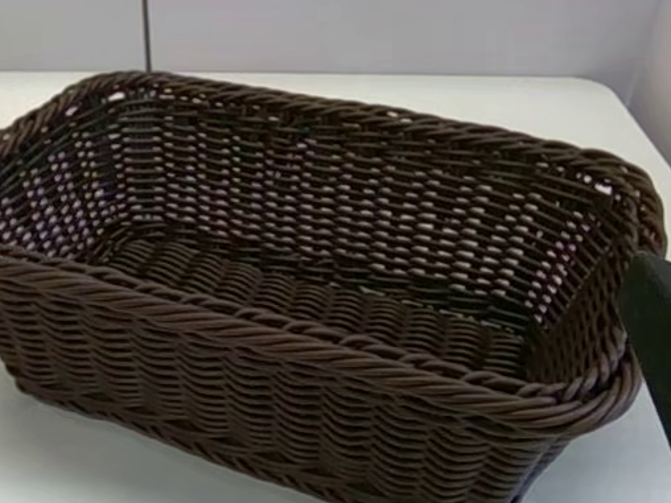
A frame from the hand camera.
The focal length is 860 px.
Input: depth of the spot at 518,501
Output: approximately 30.4 cm
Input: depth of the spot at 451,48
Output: approximately 65.3 cm
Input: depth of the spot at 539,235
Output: approximately 39.1 cm
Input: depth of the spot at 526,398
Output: approximately 24.9 cm
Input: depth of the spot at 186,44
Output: approximately 63.4 cm
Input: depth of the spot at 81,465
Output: approximately 32.1 cm
